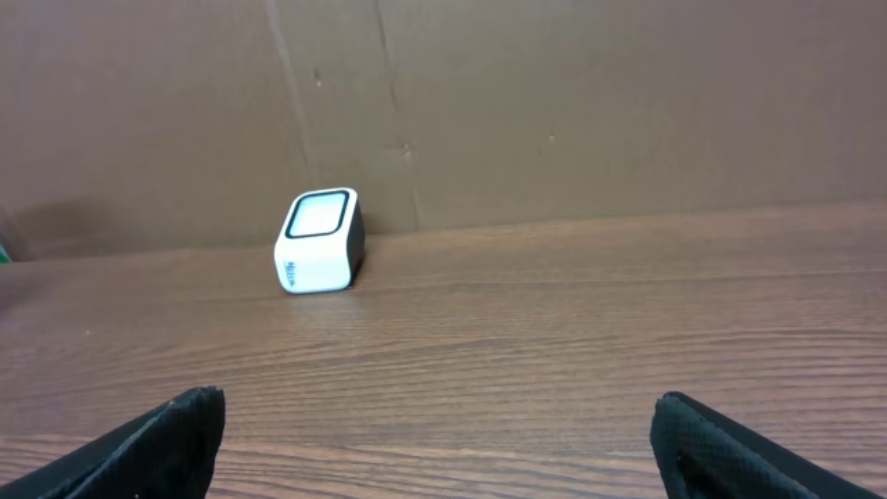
| width (the white barcode scanner) (centimetres) | 10.7 |
| distance from camera to the white barcode scanner (centimetres) | 50.8 |
